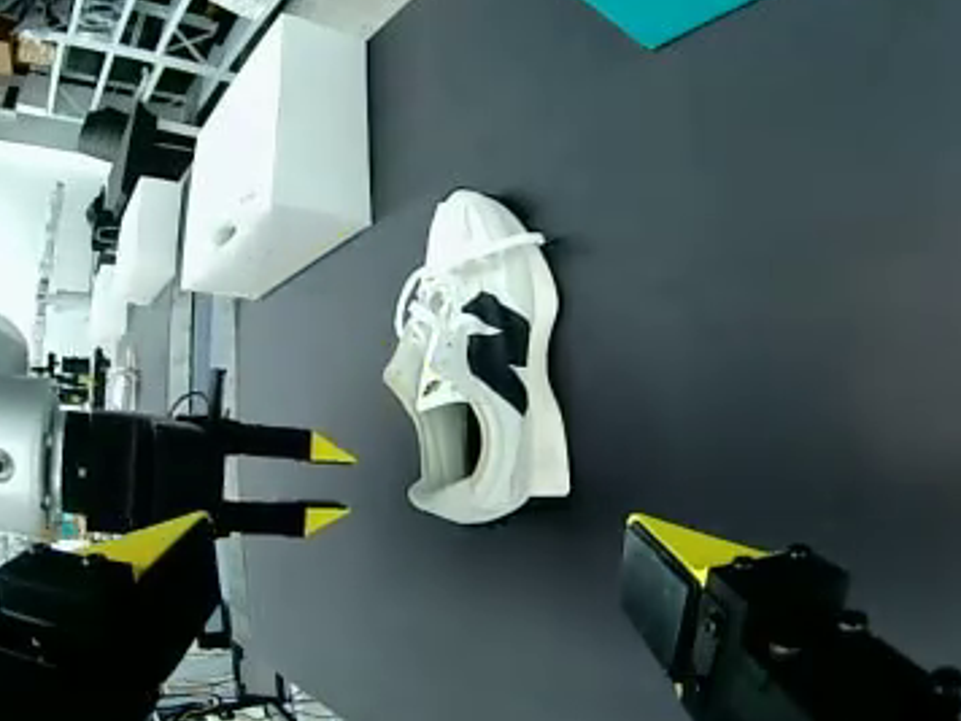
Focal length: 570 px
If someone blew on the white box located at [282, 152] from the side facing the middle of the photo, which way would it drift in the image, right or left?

Left.

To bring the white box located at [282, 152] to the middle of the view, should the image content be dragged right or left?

Right.

